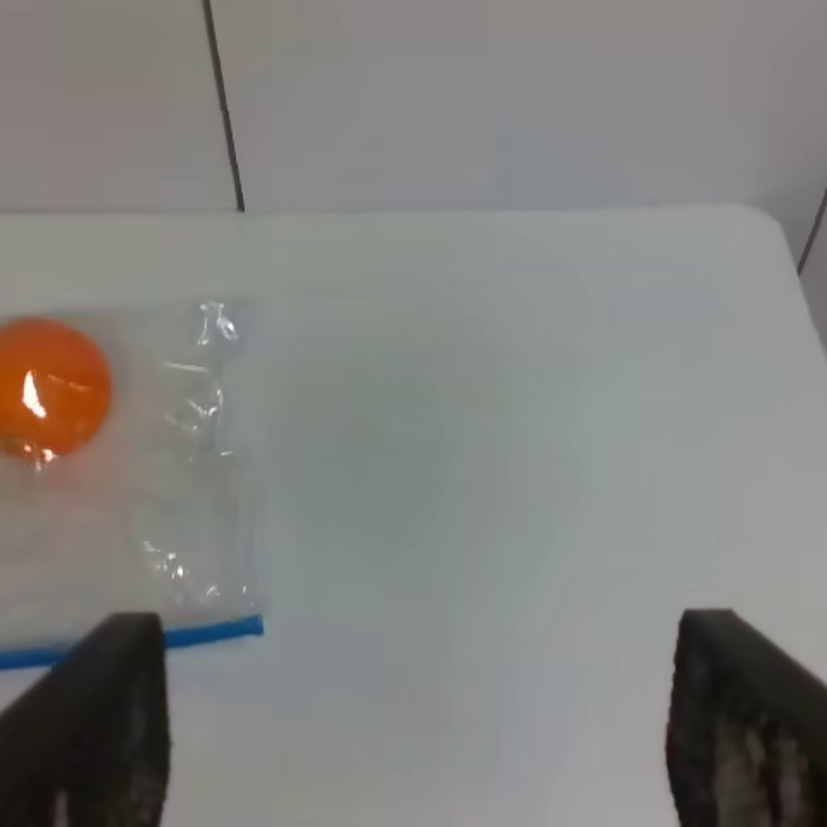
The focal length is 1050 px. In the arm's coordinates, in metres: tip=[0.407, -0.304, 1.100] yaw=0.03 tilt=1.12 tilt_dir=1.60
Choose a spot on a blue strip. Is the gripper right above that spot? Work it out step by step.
Blue strip: at (193, 636)
Going straight down, the gripper lands: below the image
Error right in the image ≈ -0.080 m
Error up in the image ≈ 0.197 m
Image right, in the arm's axes = (cos(yaw), sin(yaw)) = (cos(0.03), sin(0.03)) = (1.000, 0.030)
Image up, in the arm's axes = (-sin(yaw), cos(yaw)) = (-0.030, 1.000)
Move = error right × image right + error up × image up = -0.080 × (1.000, 0.030) + 0.197 × (-0.030, 1.000) = (-0.086, 0.195) m
New position = tip + move = (0.407, -0.304) + (-0.086, 0.195) = (0.321, -0.109) m
Length of the move = √((-0.086)² + 0.195²) = 0.213 m
Lined up (within 0.02 m)? 0.213 ≥ 0.02, so no
